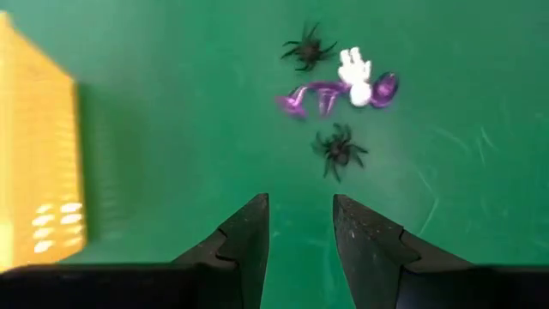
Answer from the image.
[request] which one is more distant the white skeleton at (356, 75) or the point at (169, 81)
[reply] point at (169, 81)
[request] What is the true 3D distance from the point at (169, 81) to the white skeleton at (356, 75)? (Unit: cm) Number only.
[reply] 12.8
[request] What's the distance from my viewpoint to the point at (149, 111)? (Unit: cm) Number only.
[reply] 19.5
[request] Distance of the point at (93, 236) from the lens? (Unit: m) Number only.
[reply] 0.187
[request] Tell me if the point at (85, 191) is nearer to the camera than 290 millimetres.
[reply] Yes.
